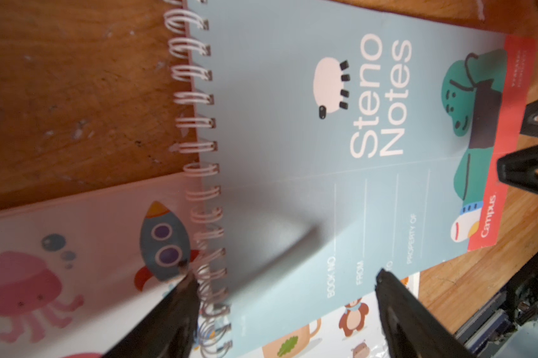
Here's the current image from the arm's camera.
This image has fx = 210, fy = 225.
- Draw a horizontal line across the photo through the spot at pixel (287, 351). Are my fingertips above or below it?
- above
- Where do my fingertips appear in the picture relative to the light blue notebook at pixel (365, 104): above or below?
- below
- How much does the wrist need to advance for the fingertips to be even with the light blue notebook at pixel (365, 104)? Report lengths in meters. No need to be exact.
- around 0.05 m
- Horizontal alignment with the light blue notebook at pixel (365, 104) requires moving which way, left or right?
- right
